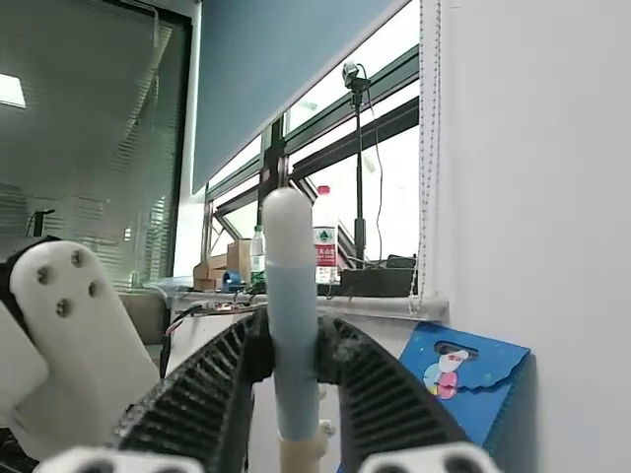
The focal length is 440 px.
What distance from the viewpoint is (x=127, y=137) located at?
2.409 metres

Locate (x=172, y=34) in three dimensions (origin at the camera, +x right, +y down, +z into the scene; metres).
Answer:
(-0.863, -1.136, 2.509)

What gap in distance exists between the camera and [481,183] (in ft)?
2.006

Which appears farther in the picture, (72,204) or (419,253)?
(72,204)

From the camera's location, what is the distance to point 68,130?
90.57 inches

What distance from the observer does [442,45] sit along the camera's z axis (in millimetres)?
715

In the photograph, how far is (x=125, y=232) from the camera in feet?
7.848

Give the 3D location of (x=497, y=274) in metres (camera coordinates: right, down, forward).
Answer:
(0.219, 0.048, 0.568)

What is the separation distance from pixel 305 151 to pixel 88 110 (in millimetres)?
1538

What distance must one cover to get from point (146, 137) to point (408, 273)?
84.25 inches

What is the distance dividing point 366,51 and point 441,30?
0.400 m

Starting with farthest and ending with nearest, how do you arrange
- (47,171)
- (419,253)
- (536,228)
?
(47,171) > (419,253) > (536,228)

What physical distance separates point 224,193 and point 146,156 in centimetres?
56.6

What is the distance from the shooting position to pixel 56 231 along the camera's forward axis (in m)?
2.270

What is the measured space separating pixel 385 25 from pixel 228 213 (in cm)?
145.6

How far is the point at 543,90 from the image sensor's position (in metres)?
0.548

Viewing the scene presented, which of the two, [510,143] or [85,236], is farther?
[85,236]

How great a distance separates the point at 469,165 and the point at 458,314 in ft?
0.696

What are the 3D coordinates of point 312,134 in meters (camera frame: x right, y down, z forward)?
(-0.042, -0.316, 1.369)

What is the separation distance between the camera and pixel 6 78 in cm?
219.3

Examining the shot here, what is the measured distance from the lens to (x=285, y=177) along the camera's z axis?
1.539 meters

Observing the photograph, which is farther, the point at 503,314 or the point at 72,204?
the point at 72,204

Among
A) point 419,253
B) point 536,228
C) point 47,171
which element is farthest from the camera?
point 47,171
